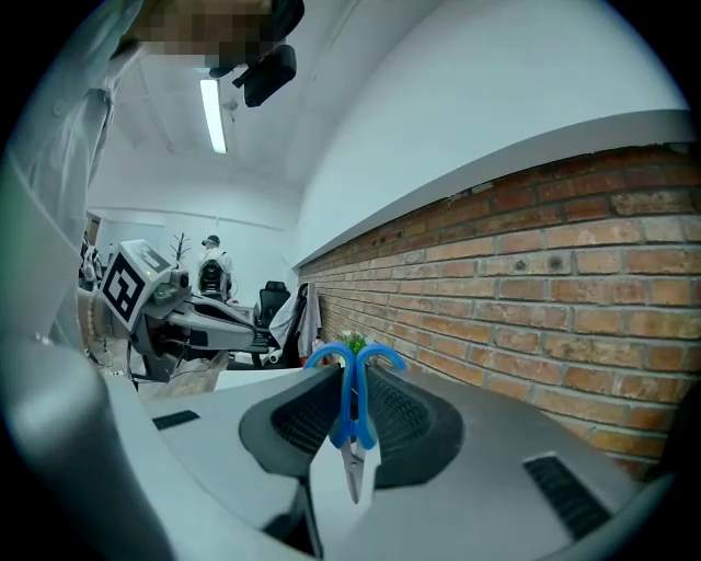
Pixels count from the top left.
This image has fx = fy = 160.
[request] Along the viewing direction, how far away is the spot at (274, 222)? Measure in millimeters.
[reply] 2869 mm
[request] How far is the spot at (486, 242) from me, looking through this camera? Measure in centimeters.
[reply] 37.9 cm
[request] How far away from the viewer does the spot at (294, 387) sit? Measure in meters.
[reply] 0.068 m
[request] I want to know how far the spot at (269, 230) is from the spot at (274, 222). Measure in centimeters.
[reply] 17.4 cm
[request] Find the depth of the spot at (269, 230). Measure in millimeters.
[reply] 2837 mm
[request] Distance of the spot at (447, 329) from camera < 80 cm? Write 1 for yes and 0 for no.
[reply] 1
